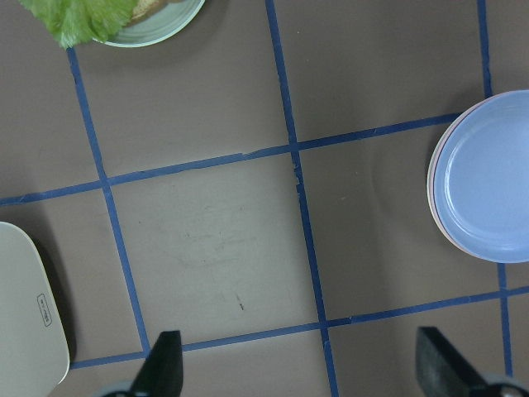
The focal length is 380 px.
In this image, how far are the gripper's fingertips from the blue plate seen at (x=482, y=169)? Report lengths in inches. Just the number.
16.1
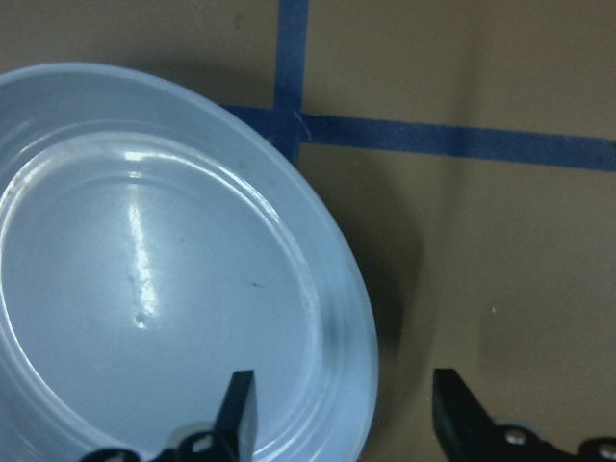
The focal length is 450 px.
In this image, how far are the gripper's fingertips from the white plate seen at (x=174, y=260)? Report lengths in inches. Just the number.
3.2
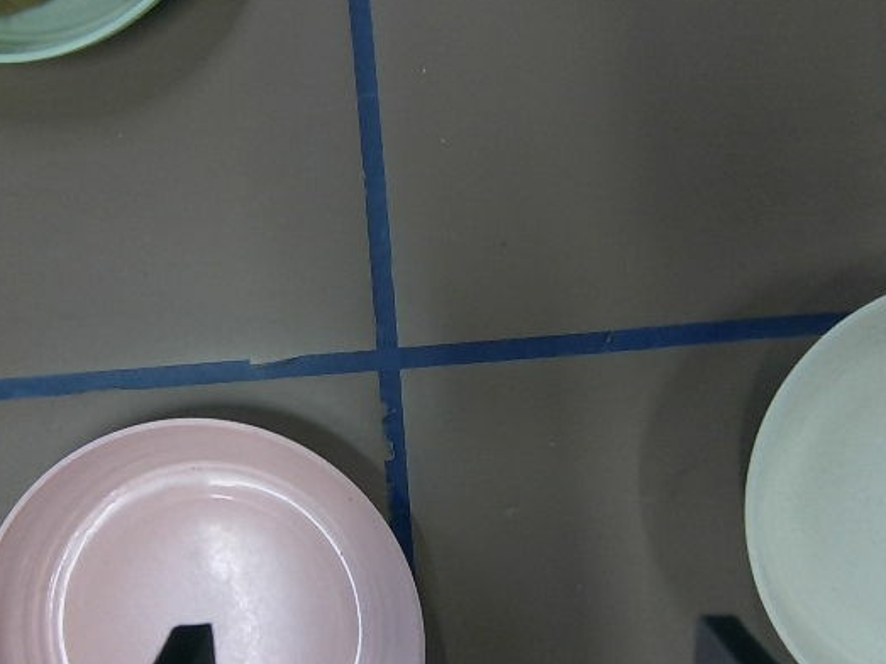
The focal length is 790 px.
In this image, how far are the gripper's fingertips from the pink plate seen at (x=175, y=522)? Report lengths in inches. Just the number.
9.5
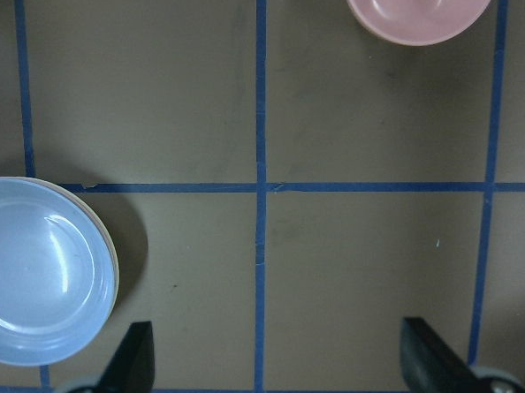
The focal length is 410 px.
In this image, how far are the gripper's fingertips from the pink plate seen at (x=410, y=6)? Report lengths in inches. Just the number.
14.5
